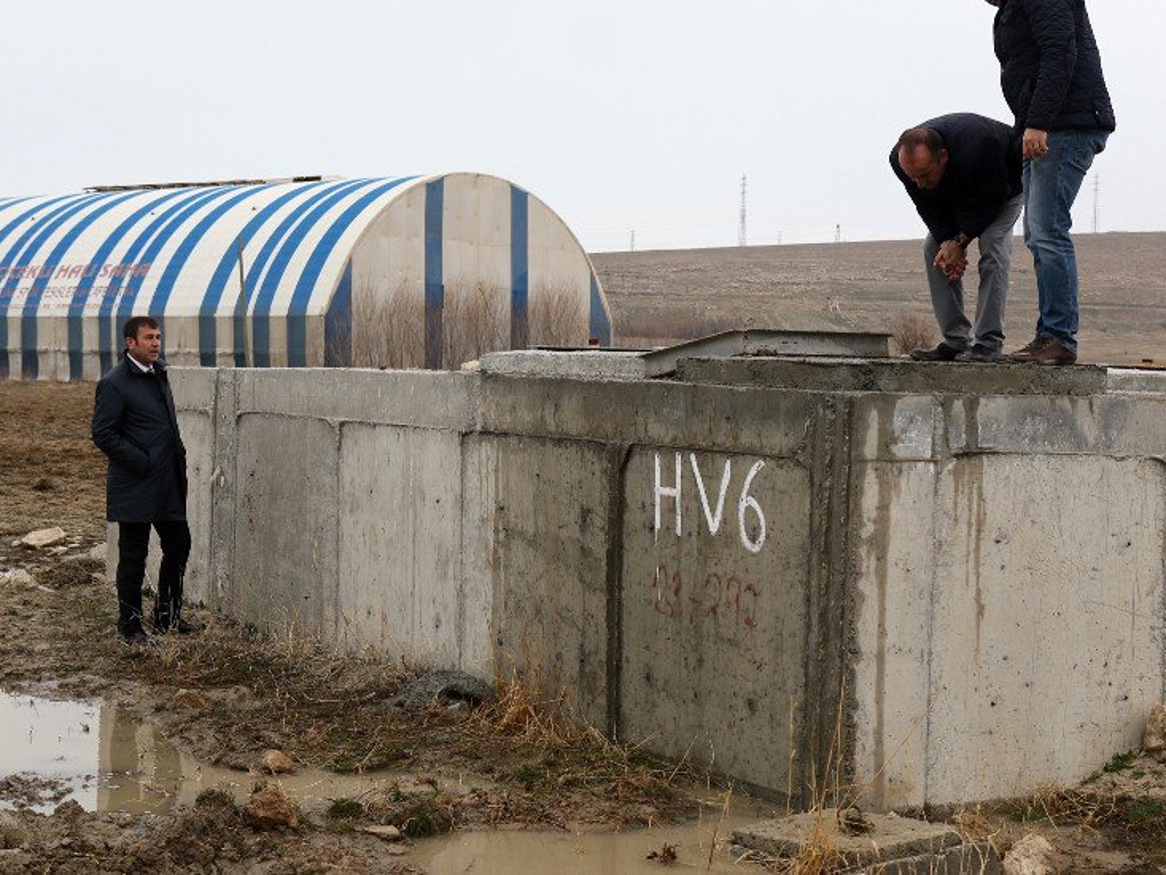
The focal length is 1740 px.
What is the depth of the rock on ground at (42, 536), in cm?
1379.7
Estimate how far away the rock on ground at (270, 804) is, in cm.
607.4
